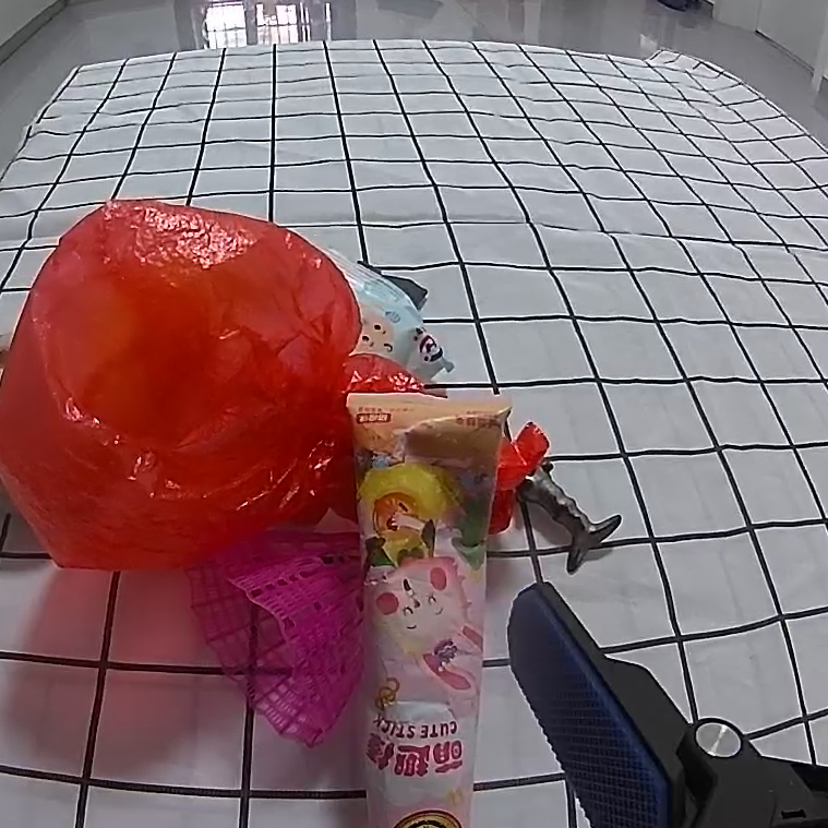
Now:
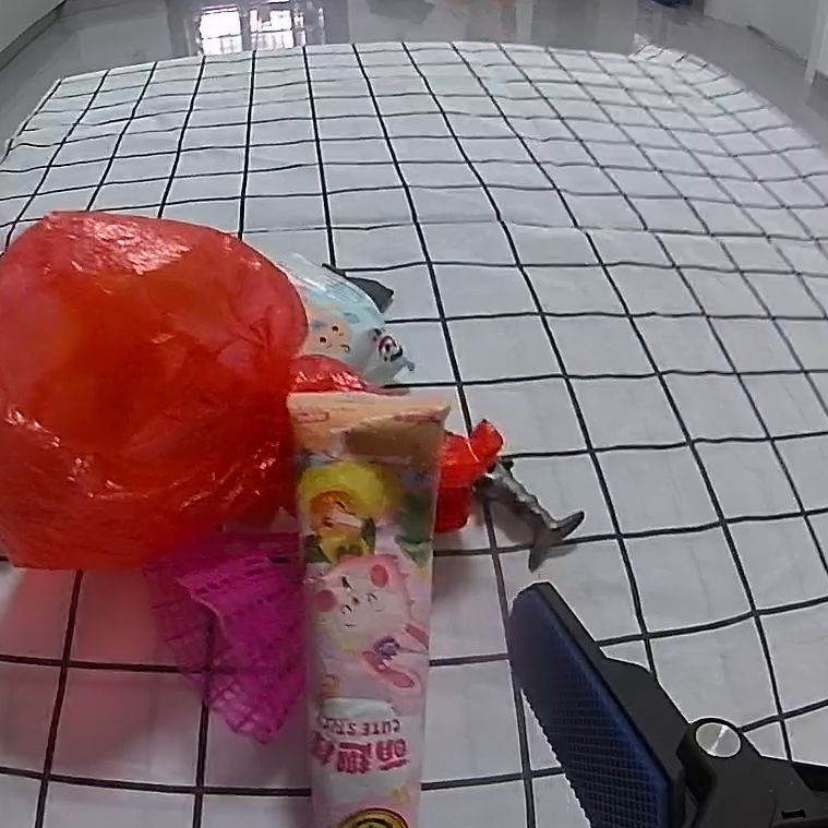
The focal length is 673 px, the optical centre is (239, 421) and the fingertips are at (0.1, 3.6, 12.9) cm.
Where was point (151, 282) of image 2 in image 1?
[215, 275]
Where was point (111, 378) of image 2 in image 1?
[168, 372]
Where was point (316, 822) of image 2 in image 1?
[370, 824]
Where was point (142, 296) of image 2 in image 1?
[207, 289]
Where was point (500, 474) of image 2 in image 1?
[540, 476]
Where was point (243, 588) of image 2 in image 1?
[299, 589]
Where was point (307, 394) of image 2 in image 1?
[364, 394]
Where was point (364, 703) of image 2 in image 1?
[423, 706]
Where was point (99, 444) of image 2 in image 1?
[156, 440]
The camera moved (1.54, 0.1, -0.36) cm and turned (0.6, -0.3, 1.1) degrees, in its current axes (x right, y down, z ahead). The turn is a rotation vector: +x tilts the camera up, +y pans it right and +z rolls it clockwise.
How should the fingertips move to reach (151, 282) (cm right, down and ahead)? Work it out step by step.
Match in image 1: (215, 275)
Lens distortion: small
Corrected for the turn = (215, 275) rotated by (-0.6, 0.3, -1.1) degrees = (216, 283)
Parallax in x = 216 − 151 = 65 px
Pixels from centre = 216 − 239 = -23 px
Depth = (focal length × move right − pixels from centre × move ahead) / parallax = (673 × 1.54 − (-23) × (-0.36)) / 65 = (1036.42 − 8.28) / 65 = 1028.14 / 65 = 15.8 cm
Right of the camera = (x − centre x) × depth / focal length = (151 − 239) × 15.8 / 673 = -2.1 cm
Down from the camera = (y − centre y) × depth / focal length = (282 − 421) × 15.8 / 673 = -3.3 cm
Offset = (right, down, depth) − fingertips = (-2.1, -3.3, 15.8) − (0.1, 3.6, 12.9) = (-2.2, -6.9, 2.9) cm
Between the fingers? no
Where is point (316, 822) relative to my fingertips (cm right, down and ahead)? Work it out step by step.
Match in image 1: (370, 824)
Lens distortion: too large to triangulate
Depth by eye ≈ 14.4 cm
Right of the camera ≈ 1.9 cm
Down from the camera ≈ 9.9 cm
Offset = (right, down, depth) − fingertips = (1.9, 9.9, 14.4) − (0.1, 3.6, 12.9) = (1.8, 6.3, 1.5) cm
Between the fingers? no
